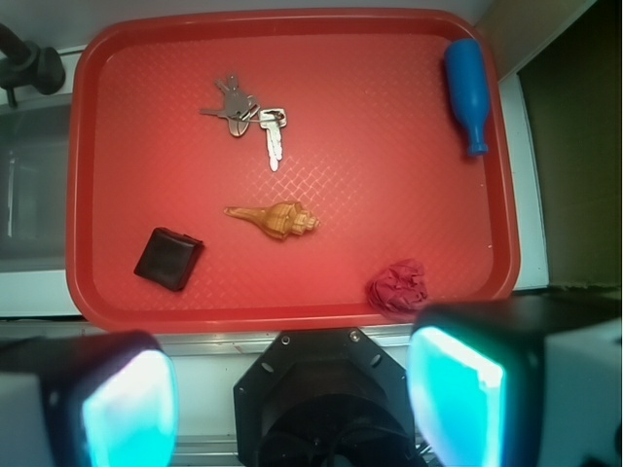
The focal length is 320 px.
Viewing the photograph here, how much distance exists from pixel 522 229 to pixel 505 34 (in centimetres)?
19.0

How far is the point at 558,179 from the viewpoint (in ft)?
0.966

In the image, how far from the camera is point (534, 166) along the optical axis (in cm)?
30.8

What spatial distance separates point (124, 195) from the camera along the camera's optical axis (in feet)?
1.001

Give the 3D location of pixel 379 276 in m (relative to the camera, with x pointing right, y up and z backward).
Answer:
(0.076, -0.035, -0.294)

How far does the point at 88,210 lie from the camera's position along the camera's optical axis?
299 mm

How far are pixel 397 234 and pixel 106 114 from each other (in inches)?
12.28

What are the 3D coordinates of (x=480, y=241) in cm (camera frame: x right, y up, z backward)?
(17.5, -0.3, -29.9)

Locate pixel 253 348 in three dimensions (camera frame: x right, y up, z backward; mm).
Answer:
(-39, -102, -295)

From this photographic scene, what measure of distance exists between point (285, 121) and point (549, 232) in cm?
28.5

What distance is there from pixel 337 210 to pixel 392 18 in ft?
0.662

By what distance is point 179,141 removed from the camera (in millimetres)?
309

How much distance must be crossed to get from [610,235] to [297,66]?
32.5cm

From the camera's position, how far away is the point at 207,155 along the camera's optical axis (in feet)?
1.009

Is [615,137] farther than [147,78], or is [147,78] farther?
[147,78]

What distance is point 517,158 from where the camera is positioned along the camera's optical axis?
0.308 metres

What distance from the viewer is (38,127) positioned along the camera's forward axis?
31.7cm

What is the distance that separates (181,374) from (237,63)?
12.04 inches

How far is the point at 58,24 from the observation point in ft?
0.992
